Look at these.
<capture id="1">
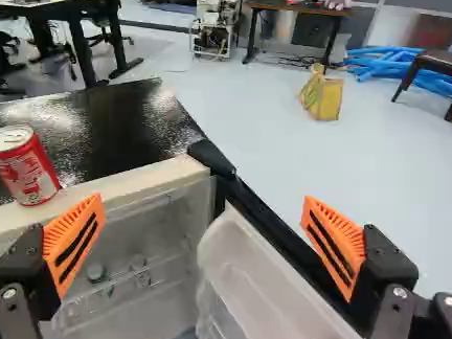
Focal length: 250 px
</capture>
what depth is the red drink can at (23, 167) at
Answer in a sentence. The camera is separated from the red drink can at (23, 167) by 30.6 centimeters.
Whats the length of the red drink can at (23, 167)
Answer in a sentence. From one end to the other, the red drink can at (23, 167) is roughly 11.0 centimeters.
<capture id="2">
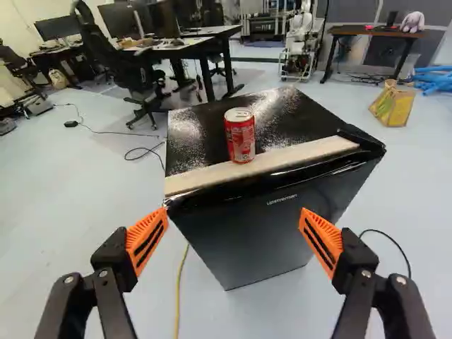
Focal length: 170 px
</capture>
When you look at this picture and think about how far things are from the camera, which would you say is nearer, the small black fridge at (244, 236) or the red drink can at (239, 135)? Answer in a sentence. Of the two, the small black fridge at (244, 236) and the red drink can at (239, 135), the one nearest the camera is the red drink can.
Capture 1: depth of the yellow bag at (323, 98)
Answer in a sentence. The depth of the yellow bag at (323, 98) is 197.1 centimeters.
